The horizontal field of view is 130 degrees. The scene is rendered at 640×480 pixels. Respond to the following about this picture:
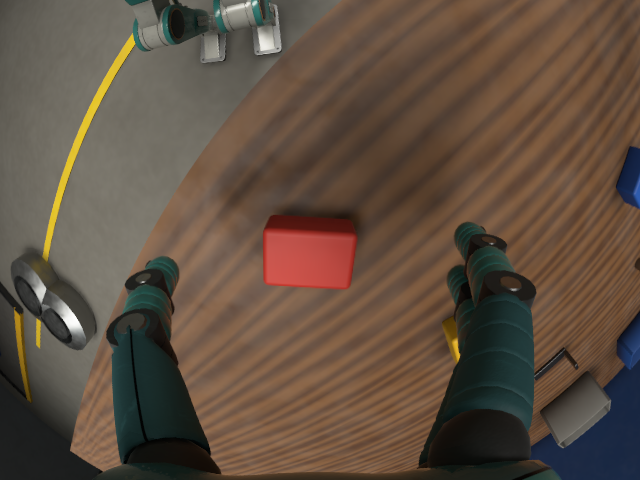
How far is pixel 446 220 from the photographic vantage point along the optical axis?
0.205 metres

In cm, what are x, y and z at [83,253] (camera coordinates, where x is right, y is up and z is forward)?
(-126.1, -7.2, 113.4)

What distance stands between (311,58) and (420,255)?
0.547ft

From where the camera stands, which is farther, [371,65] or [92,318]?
[92,318]

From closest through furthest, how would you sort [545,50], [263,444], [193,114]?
1. [545,50]
2. [263,444]
3. [193,114]

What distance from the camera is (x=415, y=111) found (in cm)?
17.2

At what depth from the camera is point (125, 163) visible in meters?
0.973

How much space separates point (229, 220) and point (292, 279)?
65mm

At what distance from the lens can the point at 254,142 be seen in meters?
0.179

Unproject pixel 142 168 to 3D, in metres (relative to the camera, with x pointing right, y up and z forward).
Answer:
(-0.737, 0.297, 0.988)

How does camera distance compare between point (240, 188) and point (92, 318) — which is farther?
point (92, 318)

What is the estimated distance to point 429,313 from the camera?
0.241 metres

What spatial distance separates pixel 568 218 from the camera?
8.10 inches

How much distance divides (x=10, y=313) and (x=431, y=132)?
123.42 inches

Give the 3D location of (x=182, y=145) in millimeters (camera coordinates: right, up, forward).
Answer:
(-532, 366, 963)

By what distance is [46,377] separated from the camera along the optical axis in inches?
66.18

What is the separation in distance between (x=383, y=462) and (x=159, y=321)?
504 mm

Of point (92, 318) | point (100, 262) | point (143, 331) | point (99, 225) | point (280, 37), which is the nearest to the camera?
point (143, 331)

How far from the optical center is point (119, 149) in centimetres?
94.7

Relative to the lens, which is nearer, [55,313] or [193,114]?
[193,114]

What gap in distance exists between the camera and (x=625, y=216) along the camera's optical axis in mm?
206

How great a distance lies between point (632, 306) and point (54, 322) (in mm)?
2362

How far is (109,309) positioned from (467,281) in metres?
1.771
